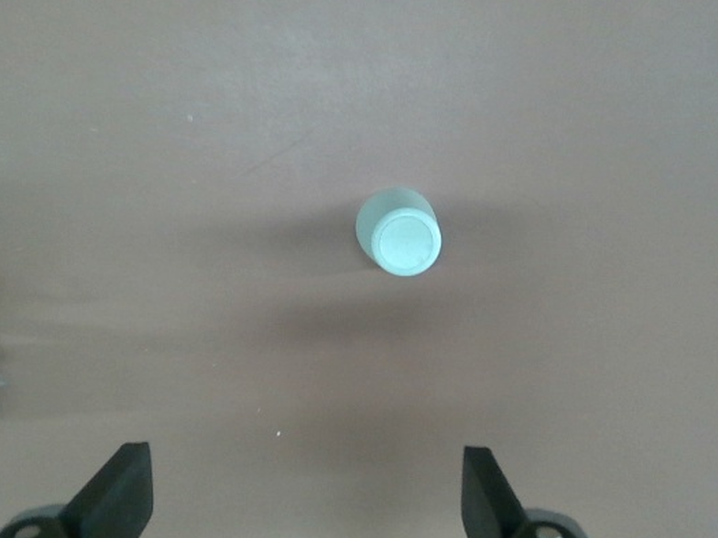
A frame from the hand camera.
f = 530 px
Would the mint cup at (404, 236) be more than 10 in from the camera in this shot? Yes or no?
Yes.
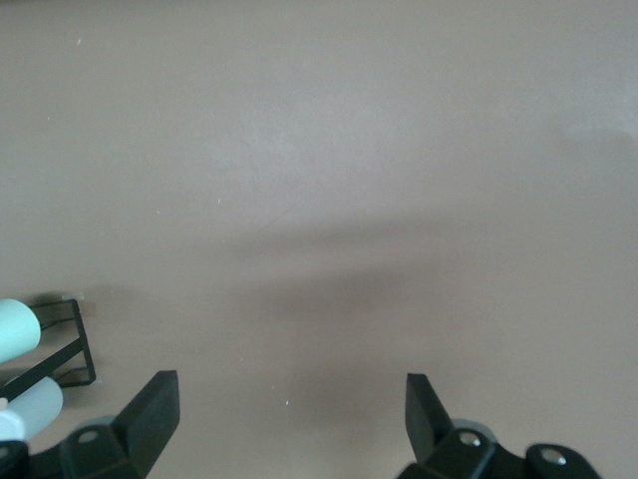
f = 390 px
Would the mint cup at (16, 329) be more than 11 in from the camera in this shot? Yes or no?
Yes.
